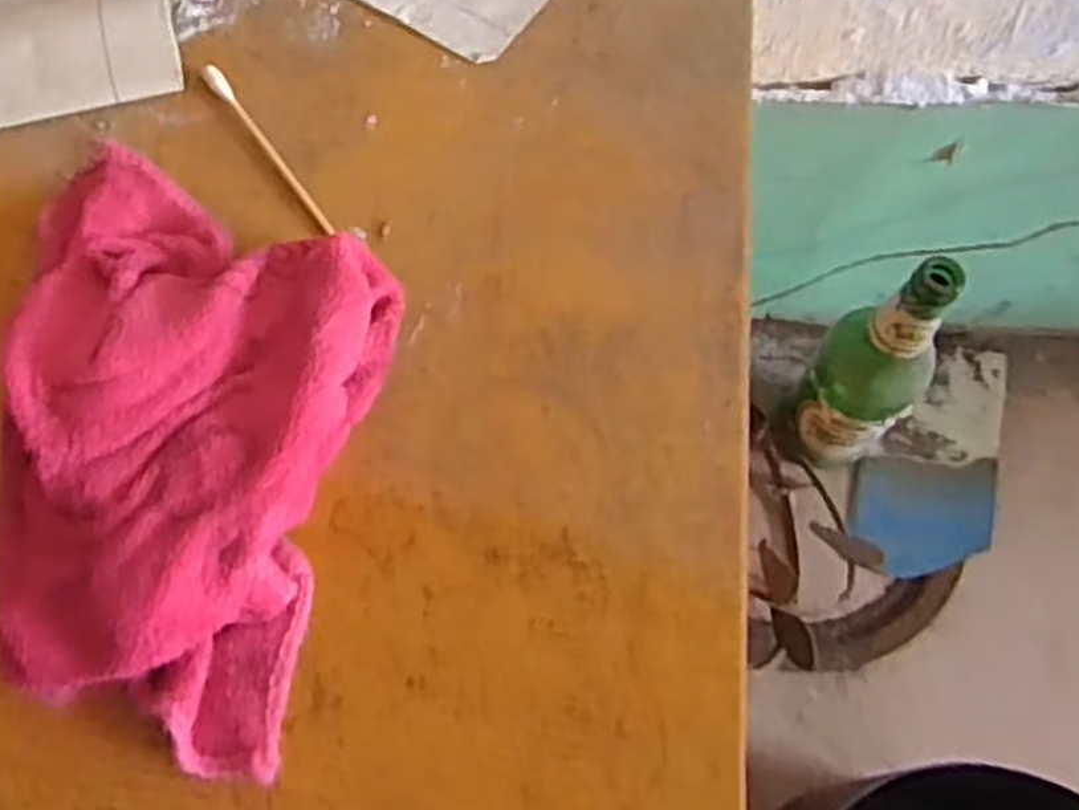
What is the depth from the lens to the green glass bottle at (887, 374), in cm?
71.9
